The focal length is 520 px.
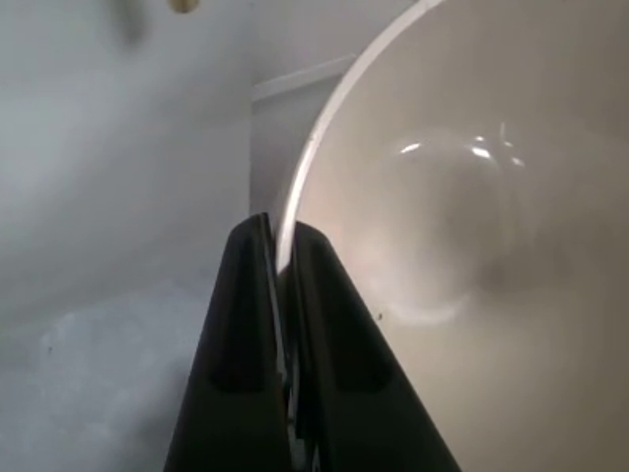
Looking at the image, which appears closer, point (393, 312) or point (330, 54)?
point (393, 312)

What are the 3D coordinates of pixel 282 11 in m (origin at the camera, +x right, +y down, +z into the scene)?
(-0.022, -0.151, 0.357)

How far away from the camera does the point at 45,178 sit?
0.928ft

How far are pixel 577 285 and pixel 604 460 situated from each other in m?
0.055

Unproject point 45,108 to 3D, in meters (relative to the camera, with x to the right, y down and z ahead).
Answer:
(-0.126, -0.060, 0.231)

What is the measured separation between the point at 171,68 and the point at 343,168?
13.6 centimetres

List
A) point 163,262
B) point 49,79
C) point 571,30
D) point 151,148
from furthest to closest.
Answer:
point 163,262
point 151,148
point 49,79
point 571,30

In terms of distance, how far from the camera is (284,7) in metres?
0.358

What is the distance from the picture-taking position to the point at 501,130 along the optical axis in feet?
0.593

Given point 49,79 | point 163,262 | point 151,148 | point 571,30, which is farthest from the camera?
point 163,262

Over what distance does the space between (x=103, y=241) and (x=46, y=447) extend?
351 millimetres

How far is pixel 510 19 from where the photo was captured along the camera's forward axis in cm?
14.9

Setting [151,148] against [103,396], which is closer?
[151,148]

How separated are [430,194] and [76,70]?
159mm

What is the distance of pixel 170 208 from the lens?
0.406 meters

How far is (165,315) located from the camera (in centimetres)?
66.4

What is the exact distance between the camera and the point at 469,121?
0.583 ft

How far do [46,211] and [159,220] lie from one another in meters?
0.111

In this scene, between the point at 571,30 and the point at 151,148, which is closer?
the point at 571,30

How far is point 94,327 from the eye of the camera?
0.642 m

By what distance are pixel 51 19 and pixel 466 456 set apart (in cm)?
21.1

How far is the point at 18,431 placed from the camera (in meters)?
0.586

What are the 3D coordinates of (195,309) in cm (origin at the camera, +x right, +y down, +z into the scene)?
(-16.0, 9.9, 67.9)
